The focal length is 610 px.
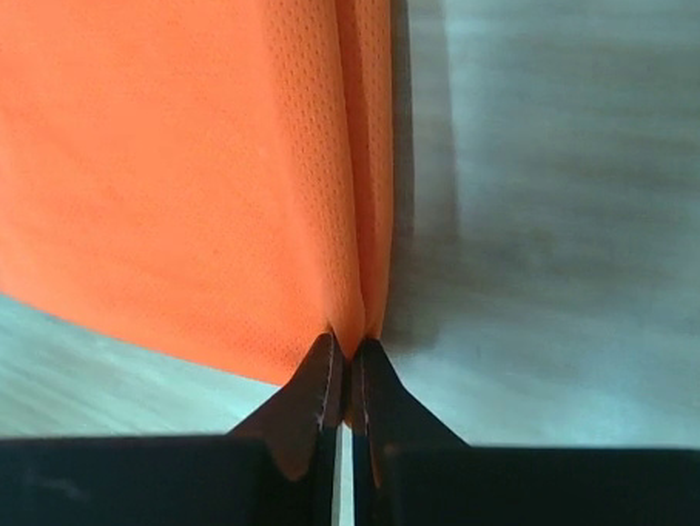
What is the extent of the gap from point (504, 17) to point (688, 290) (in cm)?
5.9

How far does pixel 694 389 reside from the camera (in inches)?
4.63

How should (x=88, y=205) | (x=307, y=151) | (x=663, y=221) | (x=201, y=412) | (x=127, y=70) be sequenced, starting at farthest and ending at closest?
(x=201, y=412), (x=88, y=205), (x=127, y=70), (x=307, y=151), (x=663, y=221)

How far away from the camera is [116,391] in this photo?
0.26 meters

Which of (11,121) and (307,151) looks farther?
(11,121)

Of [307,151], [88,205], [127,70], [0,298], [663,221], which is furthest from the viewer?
[0,298]

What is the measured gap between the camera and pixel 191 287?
0.572 ft

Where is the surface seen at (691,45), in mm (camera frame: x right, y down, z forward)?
(52, -33, 91)

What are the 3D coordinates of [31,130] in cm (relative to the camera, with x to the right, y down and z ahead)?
(-9.4, -3.9, 18.0)

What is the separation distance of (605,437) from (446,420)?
4.1 cm

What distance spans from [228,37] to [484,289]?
7.7 cm

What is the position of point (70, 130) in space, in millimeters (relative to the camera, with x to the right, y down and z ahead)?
(-78, -37, 170)

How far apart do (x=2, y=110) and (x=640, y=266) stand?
18.0cm

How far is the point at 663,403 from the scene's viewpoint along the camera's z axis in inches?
4.83

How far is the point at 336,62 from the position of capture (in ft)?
0.38

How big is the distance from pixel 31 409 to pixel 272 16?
29.3 centimetres

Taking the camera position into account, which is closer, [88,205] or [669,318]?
[669,318]

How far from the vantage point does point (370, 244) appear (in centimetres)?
13.4

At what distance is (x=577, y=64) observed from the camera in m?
0.10

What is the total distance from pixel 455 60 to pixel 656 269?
0.05 metres

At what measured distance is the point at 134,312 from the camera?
0.660 ft

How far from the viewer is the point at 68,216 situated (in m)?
0.19

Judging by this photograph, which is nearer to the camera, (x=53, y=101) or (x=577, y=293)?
(x=577, y=293)
